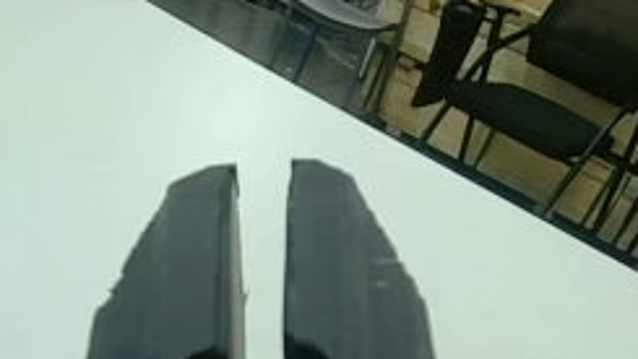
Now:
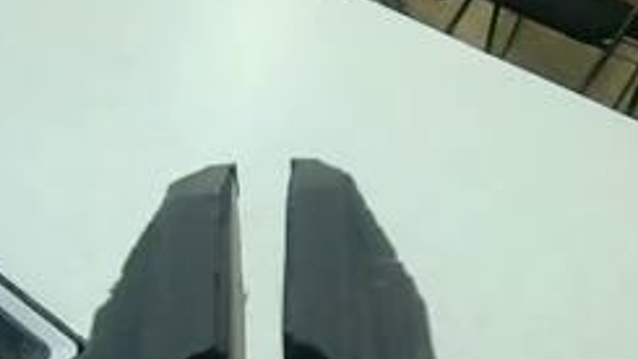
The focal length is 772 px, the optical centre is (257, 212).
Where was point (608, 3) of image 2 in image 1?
[576, 123]
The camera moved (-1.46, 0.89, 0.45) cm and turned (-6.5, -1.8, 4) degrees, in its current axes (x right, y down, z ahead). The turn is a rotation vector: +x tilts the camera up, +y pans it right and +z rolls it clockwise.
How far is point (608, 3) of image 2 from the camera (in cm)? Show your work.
In image 1: (576, 123)
Lens distortion: small
Corrected for the turn = (576, 123) rotated by (6.5, 1.8, -4) degrees = (602, 7)
Shift in x = 602 - 608 = -6 px, too small to triangulate
Depth ≈ 216.3 cm
